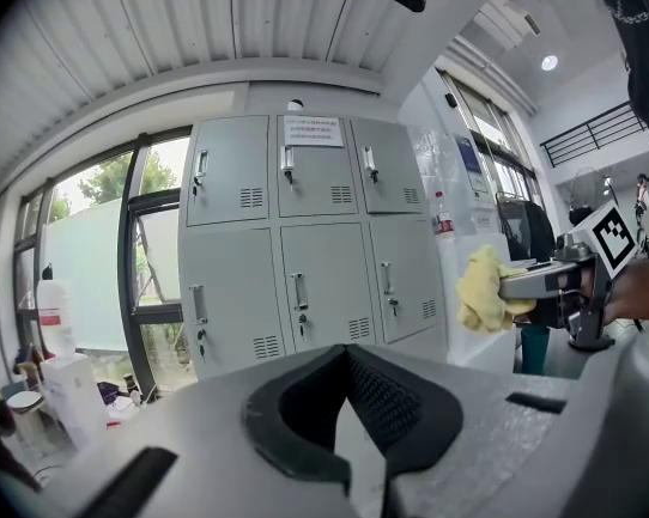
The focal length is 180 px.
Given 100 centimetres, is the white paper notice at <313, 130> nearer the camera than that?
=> yes
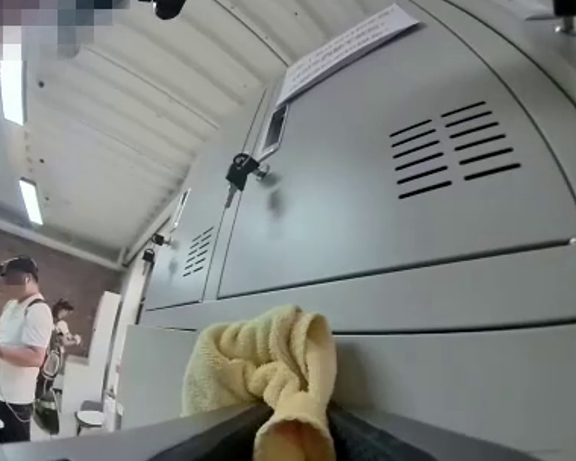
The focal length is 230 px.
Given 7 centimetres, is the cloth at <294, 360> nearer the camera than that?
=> no
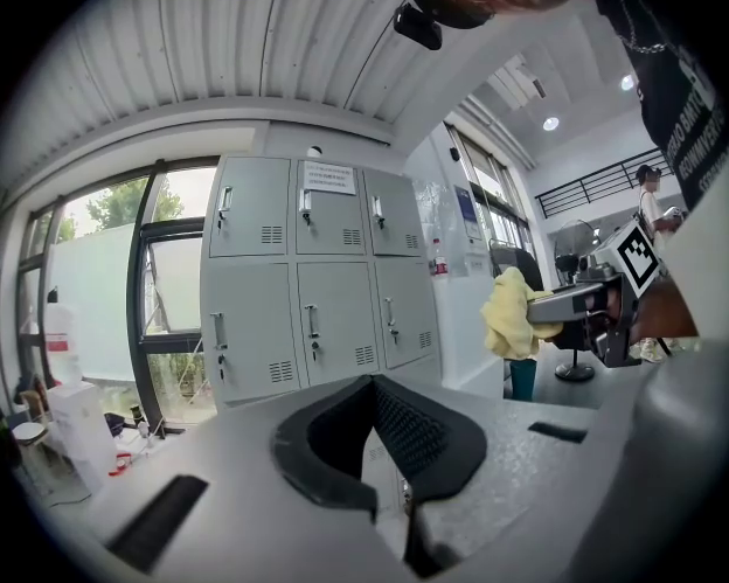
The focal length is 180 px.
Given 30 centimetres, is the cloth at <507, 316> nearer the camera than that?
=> yes
